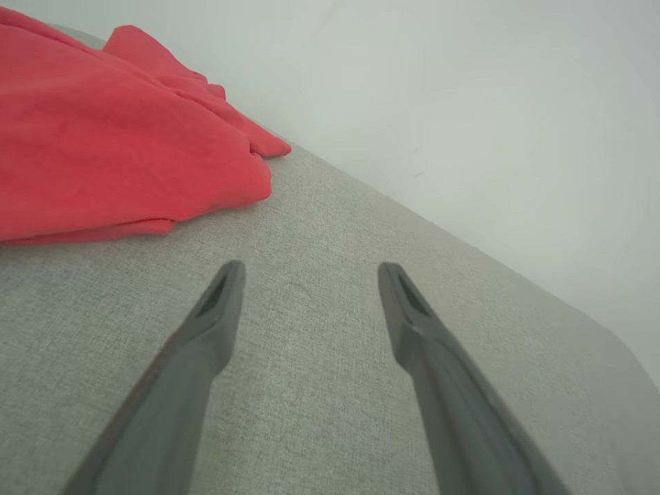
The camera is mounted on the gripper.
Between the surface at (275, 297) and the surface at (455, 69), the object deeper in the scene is the surface at (455, 69).
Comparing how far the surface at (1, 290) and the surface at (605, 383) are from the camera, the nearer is the surface at (1, 290).
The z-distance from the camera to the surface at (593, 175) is 0.634 metres.
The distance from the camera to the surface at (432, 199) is 0.666 metres.
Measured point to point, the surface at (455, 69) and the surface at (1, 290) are 0.603 metres apart.
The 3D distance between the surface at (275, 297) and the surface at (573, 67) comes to 0.596 metres.
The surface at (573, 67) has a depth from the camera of 0.534 metres.
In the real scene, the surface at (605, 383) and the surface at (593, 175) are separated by 0.388 metres, point to point.
